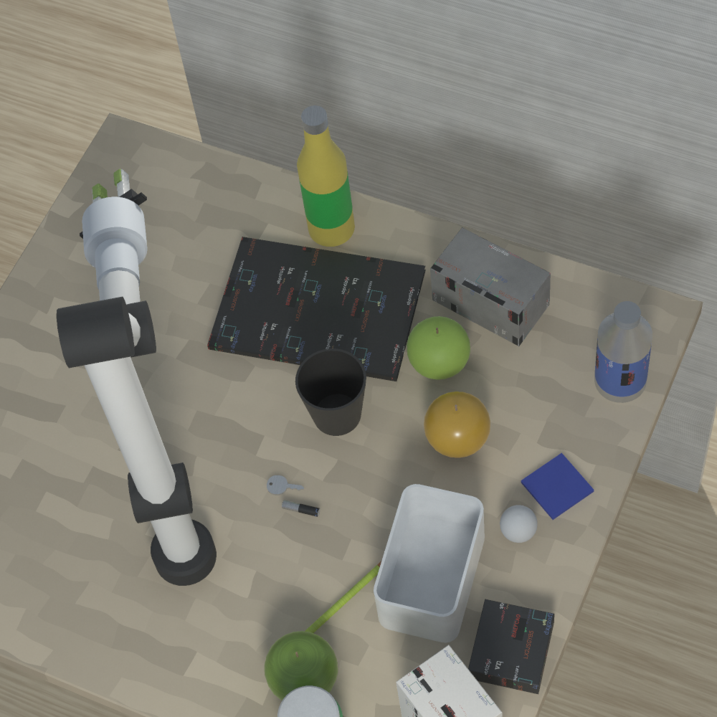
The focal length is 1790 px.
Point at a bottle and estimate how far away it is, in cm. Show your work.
Location: (324, 182)
Edge pixels: (299, 179), (347, 172)
Apparent span = √((347 - 299)² + (179 - 172)²) = 49 px
Real span ≈ 5.8 cm
Depth = focal length · real span / apparent span = 1790 · 5.8 / 49 = 211.9 cm
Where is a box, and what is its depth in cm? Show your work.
Location: (511, 646)
Edge pixels: (502, 685), (519, 606)
Apparent span = √((519 - 502)² + (685 - 606)²) = 81 px
Real span ≈ 9.0 cm
Depth = focal length · real span / apparent span = 1790 · 9.0 / 81 = 198.9 cm
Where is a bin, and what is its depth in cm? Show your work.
Location: (429, 563)
Edge pixels: (409, 634), (448, 491)
Apparent span = √((448 - 409)² + (634 - 491)²) = 148 px
Real span ≈ 16.5 cm
Depth = focal length · real span / apparent span = 1790 · 16.5 / 148 = 199.6 cm
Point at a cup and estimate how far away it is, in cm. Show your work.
Location: (333, 389)
Edge pixels: (315, 352), (356, 425)
Apparent span = √((356 - 315)² + (425 - 352)²) = 84 px
Real span ≈ 10.1 cm
Depth = focal length · real span / apparent span = 1790 · 10.1 / 84 = 215.2 cm
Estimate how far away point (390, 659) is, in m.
1.99
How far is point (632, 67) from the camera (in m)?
2.19
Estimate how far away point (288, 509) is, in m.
2.09
